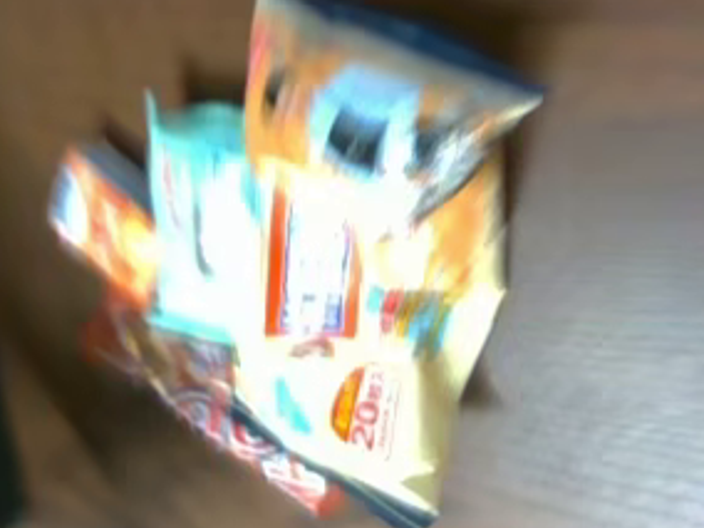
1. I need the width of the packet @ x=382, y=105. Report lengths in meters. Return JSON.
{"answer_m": 0.067}
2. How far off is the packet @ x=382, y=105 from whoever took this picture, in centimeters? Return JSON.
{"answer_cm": 28.9}
